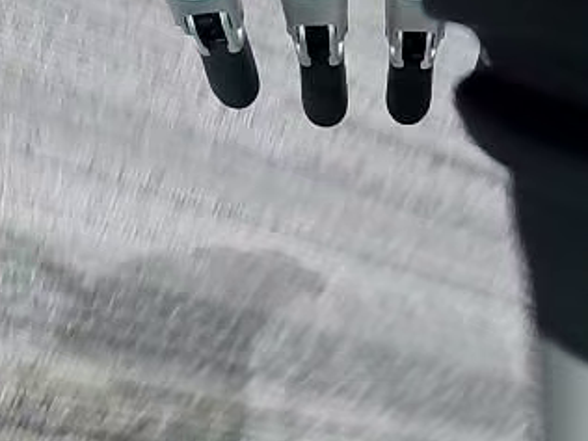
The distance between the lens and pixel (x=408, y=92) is 18.3 cm.
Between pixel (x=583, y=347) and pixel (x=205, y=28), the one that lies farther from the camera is pixel (x=205, y=28).
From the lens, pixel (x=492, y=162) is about 37.1 cm away.
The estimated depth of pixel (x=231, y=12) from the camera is 14.6 cm.
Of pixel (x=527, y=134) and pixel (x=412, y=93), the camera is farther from pixel (x=412, y=93).
